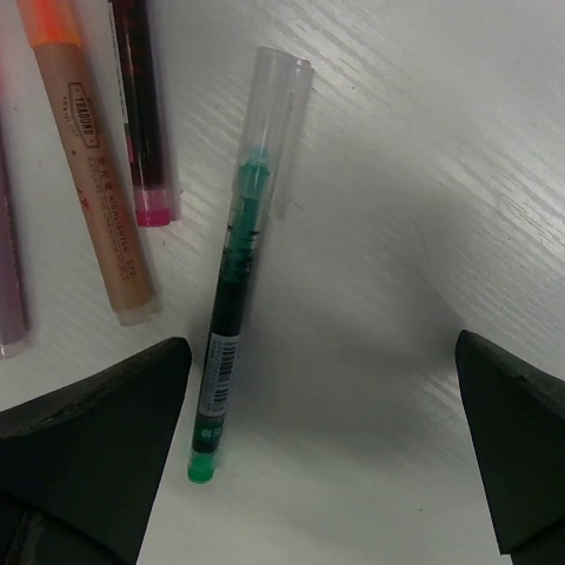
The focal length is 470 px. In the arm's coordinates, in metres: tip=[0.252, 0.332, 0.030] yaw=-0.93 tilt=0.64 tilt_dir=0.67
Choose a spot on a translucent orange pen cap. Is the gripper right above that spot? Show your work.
Translucent orange pen cap: at (48, 20)
Where the gripper would land: (321, 344)
Gap right in the picture: about -0.068 m
Gap up in the picture: about 0.094 m
Picture right, in the arm's axes = (cos(yaw), sin(yaw)) = (cos(-0.93), sin(-0.93)) = (0.598, -0.802)
Picture up, in the arm's axes = (-sin(yaw), cos(yaw)) = (0.802, 0.598)
Move = gap right * picture right + gap up * picture up = -0.068 * (0.598, -0.802) + 0.094 * (0.802, 0.598) = (0.035, 0.111) m
Goal = tip + move = (0.252, 0.332) + (0.035, 0.111) = (0.287, 0.443) m
Length of the move = sqrt(0.035^2 + 0.111^2) = 0.116 m
Lined up (within 0.02 m)? 0.116 >= 0.02, so no
